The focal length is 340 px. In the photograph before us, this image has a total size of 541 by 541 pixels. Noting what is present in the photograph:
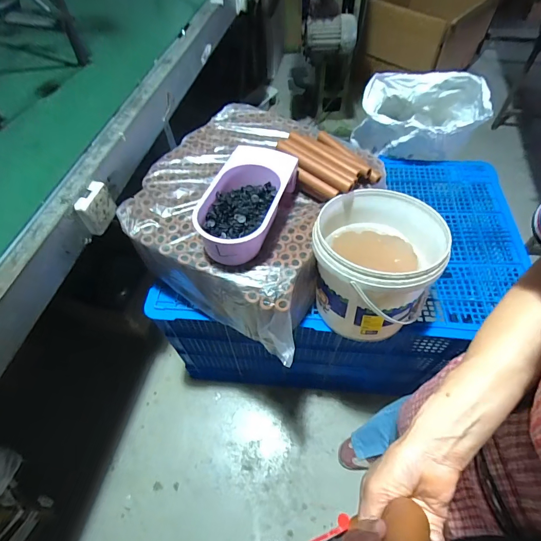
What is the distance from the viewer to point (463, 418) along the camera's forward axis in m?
0.316

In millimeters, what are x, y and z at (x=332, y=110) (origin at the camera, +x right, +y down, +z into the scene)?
(362, -934, 1997)

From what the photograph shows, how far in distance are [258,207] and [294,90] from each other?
201.0 centimetres

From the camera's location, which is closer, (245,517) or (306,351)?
(306,351)

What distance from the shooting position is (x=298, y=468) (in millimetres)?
1133

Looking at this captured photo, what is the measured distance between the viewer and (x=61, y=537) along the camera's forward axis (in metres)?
1.047

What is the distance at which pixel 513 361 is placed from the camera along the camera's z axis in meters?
0.319

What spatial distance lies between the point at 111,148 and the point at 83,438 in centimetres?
96.3

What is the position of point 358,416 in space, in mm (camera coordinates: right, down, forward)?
(313, 522, 1219)

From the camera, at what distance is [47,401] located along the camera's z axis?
1.112 m

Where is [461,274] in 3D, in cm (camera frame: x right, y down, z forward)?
(52.0, 1.0, 93.0)

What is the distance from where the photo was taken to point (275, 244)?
715 millimetres

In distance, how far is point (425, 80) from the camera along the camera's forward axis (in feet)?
3.756

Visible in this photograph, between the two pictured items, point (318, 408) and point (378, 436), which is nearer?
point (378, 436)

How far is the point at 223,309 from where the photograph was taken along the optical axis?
774mm

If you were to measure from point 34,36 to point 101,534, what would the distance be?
1.553 metres

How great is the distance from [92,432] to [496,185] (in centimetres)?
158.8

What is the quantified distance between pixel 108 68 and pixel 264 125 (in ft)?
1.760

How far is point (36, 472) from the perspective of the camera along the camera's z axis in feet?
3.502

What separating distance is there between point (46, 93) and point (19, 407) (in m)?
0.934

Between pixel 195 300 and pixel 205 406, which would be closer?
pixel 195 300

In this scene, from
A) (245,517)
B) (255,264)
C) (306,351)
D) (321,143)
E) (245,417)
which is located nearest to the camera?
(255,264)

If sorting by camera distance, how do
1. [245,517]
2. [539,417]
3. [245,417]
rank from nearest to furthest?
[539,417] → [245,517] → [245,417]
